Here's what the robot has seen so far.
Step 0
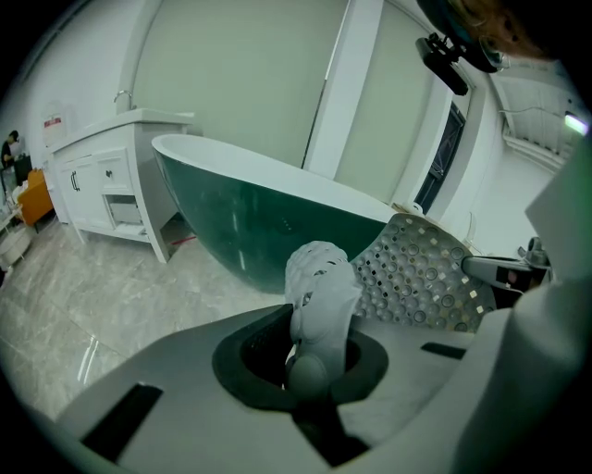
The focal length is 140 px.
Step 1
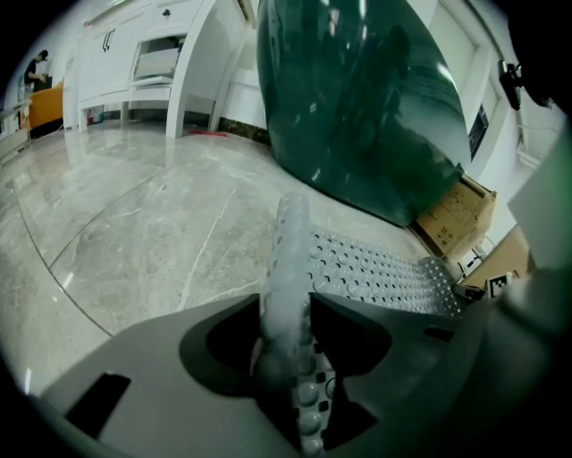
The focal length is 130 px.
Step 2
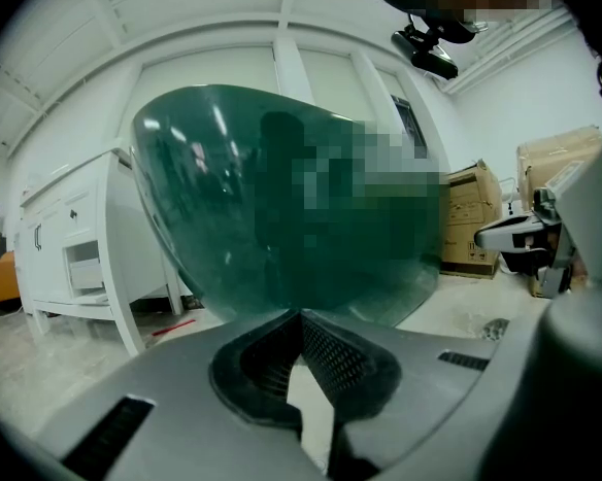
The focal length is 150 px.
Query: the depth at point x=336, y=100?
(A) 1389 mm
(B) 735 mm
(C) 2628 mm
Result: (A)
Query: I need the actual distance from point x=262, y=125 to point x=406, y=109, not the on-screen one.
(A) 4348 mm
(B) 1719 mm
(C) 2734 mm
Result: (C)
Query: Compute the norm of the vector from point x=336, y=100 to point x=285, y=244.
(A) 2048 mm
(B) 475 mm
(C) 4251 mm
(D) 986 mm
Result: (A)
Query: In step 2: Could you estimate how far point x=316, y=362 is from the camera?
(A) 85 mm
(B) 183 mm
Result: (A)
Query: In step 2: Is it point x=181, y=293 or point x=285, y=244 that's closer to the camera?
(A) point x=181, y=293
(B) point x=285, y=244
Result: (B)
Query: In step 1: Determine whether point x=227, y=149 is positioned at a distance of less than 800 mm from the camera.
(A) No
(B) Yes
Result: (B)
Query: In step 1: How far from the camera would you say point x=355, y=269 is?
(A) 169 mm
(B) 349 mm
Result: (A)
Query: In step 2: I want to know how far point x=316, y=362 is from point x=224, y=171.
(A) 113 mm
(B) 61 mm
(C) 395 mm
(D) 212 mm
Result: (D)
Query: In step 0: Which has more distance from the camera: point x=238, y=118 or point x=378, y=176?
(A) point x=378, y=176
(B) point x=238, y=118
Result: (A)
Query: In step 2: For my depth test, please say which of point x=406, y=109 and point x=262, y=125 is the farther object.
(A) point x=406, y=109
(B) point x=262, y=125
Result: (A)
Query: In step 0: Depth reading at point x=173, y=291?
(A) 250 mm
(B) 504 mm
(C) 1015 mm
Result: (A)
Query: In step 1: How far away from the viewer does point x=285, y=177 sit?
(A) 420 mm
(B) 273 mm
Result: (A)
